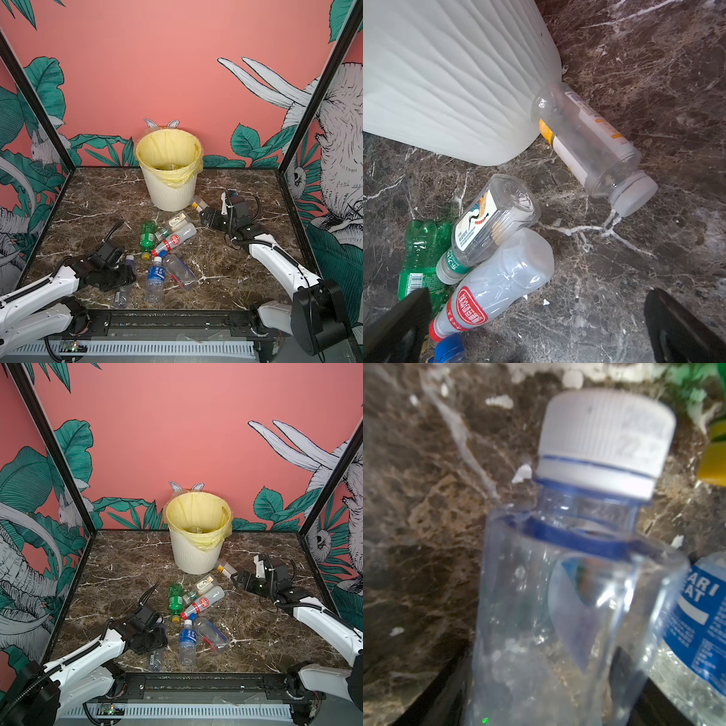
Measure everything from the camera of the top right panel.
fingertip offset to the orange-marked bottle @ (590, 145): right: 5 cm, up: 2 cm, forward: 12 cm
